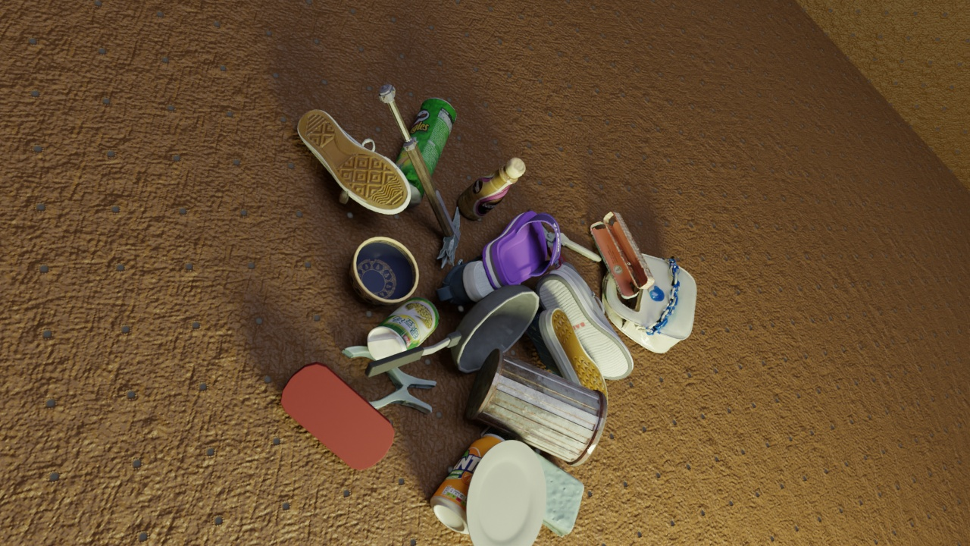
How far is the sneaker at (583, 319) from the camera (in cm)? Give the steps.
Edge pixels: (545, 273), (629, 374)
Actual span across the view ≈ 24.8 cm
Span in the image = √((629 − 545)² + (374 − 273)²) = 131 px
Focal length ≈ 700 px
Distance from the camera = focal length × actual span ÷ span in the image = 700 × 24.8 ÷ 131 = 132.5 cm
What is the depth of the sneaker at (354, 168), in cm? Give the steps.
Edge pixels: (303, 114), (399, 213)
Actual span across the view ≈ 23.0 cm
Span in the image = √((399 − 303)² + (213 − 114)²) = 138 px
Distance from the camera = focal length × actual span ÷ span in the image = 700 × 23.0 ÷ 138 = 116.7 cm
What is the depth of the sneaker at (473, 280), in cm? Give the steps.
Edge pixels: (438, 299), (485, 269)
Actual span across the view ≈ 9.8 cm
Span in the image = √((485 − 438)² + (299 − 269)²) = 56 px
Distance from the camera = focal length × actual span ÷ span in the image = 700 × 9.8 ÷ 56 = 122.5 cm
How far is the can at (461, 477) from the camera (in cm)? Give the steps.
Edge pixels: (490, 433), (452, 531)
Actual span across the view ≈ 16.0 cm
Span in the image = √((490 − 452)² + (531 − 433)²) = 105 px
Distance from the camera = focal length × actual span ÷ span in the image = 700 × 16.0 ÷ 105 = 106.7 cm
